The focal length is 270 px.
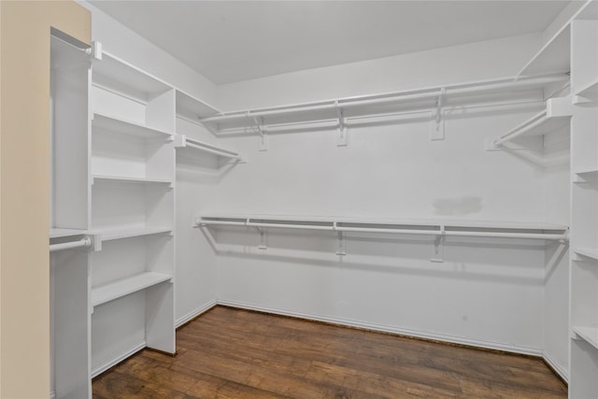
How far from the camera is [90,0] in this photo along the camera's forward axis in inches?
71.5

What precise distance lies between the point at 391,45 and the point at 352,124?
730mm

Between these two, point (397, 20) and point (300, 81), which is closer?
point (397, 20)

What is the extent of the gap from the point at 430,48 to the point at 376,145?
94 centimetres

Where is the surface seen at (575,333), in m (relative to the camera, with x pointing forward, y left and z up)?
(1.42, -1.48, -0.72)

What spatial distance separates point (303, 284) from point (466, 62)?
253 cm

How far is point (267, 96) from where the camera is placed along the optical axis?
2902mm

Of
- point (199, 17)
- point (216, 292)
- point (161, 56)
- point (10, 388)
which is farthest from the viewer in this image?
point (216, 292)

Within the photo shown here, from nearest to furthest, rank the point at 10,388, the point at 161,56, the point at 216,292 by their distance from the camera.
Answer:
the point at 10,388, the point at 161,56, the point at 216,292

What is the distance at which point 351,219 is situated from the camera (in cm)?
242

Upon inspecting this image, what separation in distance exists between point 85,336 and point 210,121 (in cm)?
223

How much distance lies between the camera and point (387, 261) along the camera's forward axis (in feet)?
8.12

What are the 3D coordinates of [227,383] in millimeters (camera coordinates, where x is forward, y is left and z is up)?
(1810, 487, -1254)

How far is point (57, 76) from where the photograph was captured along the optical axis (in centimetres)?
140

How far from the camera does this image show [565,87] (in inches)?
72.3

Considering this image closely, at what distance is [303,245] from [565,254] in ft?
6.65

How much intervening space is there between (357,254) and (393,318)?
655 millimetres

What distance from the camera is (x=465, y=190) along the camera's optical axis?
7.42ft

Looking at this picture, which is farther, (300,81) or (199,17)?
(300,81)

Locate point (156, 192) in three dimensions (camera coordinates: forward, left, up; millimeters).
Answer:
(2221, 1191, 55)

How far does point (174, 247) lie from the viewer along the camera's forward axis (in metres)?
2.18

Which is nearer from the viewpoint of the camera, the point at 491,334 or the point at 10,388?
the point at 10,388

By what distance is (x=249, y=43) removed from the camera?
230 centimetres
